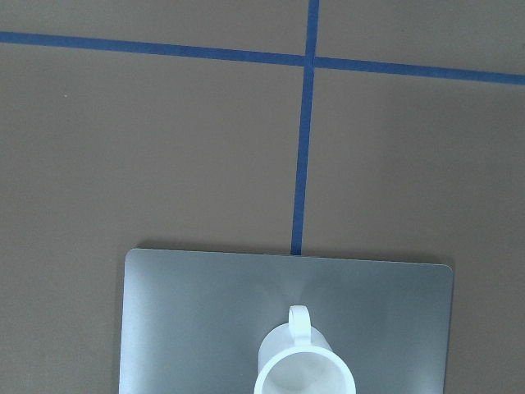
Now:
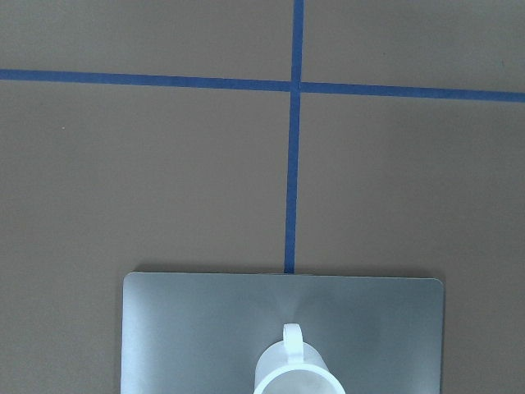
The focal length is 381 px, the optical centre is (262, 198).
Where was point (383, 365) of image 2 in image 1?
[388, 351]
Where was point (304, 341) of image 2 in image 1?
[311, 323]
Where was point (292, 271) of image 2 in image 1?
[299, 252]
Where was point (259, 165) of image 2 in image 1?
[269, 142]
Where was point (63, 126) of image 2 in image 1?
[65, 95]
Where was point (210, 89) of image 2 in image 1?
[220, 60]
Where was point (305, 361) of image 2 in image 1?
[312, 343]
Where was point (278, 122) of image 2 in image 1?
[290, 98]
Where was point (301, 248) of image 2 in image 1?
[309, 229]
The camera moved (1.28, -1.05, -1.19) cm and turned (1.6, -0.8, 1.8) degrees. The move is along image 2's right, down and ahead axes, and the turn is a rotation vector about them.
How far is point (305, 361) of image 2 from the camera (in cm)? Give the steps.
In image 1: (312, 343)
Lens distortion: small
Without the rotation = (312, 343) rotated by (-1.6, 0.8, -1.8) degrees = (323, 354)
Parallax in x = 323 - 305 = 18 px
Pixels from centre = 323 - 262 = 61 px
Depth = (focal length × move right - pixels from centre × move ahead) / parallax = (381 × 1.28 - 61 × (-1.19)) / 18 = (487.68 - (-72.59)) / 18 = 560.27 / 18 = 31.1 cm
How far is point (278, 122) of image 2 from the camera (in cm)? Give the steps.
In image 1: (290, 98)
Lens distortion: small
Without the rotation = (290, 98) rotated by (-1.6, 0.8, -1.8) degrees = (292, 108)
Parallax in x = 292 - 278 = 14 px
Pixels from centre = 292 - 262 = 30 px
Depth = (focal length × move right - pixels from centre × move ahead) / parallax = (381 × 1.28 - 30 × (-1.19)) / 14 = (487.68 - (-35.7)) / 14 = 523.38 / 14 = 37.4 cm
